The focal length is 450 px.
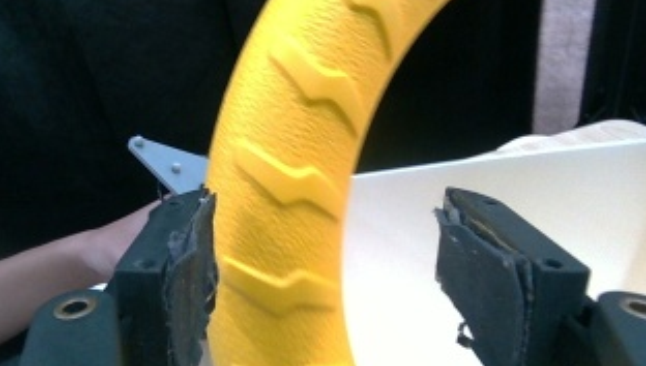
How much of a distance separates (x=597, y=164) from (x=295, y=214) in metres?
0.21

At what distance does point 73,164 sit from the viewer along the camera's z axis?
1.15 m

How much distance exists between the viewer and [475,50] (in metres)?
1.37

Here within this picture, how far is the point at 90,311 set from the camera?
65mm

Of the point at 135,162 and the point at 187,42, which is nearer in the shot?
the point at 187,42

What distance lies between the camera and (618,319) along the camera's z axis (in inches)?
2.69

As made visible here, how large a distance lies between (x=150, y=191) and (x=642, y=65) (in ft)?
4.50

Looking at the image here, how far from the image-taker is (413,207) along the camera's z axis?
26.5 cm

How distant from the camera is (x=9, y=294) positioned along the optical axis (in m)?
0.37

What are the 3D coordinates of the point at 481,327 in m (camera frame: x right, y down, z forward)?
(0.030, 0.028, 0.089)

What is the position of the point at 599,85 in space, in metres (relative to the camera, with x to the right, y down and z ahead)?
(0.779, -0.275, 1.338)

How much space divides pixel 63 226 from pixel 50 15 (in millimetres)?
584

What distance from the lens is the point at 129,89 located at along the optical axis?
43.02 inches

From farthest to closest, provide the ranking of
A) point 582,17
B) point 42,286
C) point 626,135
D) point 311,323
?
point 582,17 > point 626,135 > point 42,286 > point 311,323

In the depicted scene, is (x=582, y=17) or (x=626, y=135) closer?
(x=626, y=135)

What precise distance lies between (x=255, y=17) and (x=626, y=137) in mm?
852

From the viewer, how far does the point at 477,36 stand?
4.416 feet
